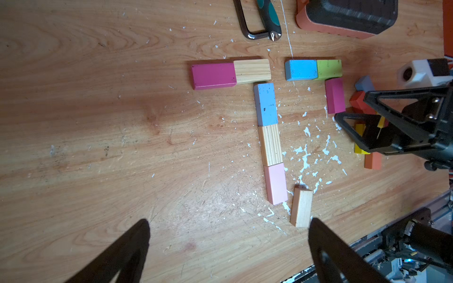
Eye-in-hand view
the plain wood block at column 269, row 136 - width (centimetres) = 3.3
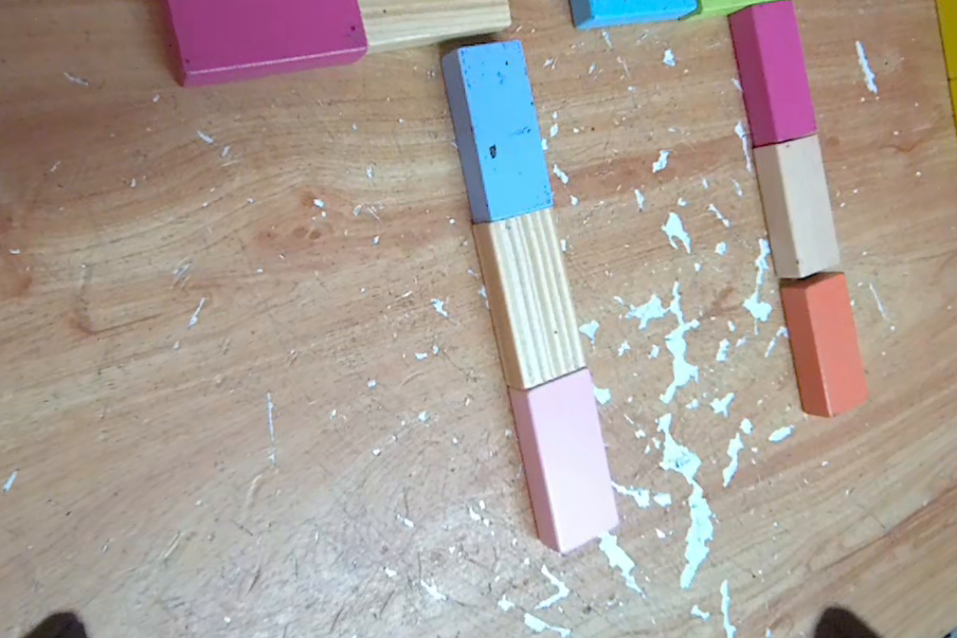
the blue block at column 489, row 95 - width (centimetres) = 3.1
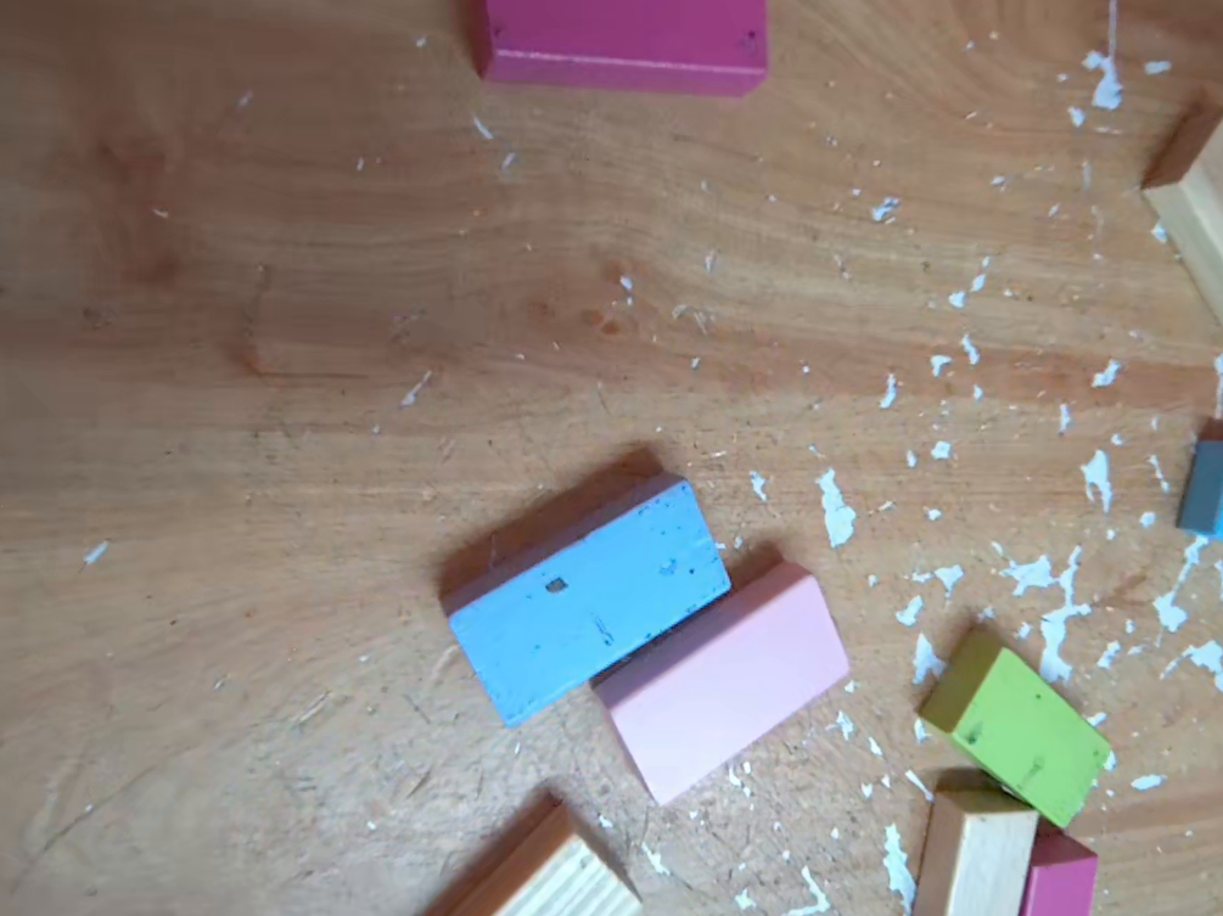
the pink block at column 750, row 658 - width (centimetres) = 3.3
